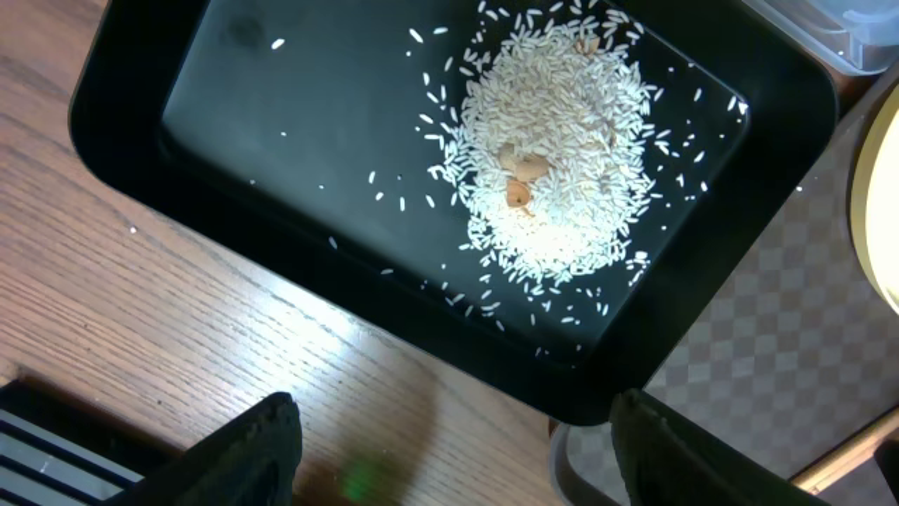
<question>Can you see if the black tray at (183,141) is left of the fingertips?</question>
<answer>Yep</answer>
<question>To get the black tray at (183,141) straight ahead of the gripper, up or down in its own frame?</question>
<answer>You'd move up.</answer>
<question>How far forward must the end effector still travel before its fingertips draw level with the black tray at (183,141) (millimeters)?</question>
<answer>Estimated 146 millimeters.</answer>
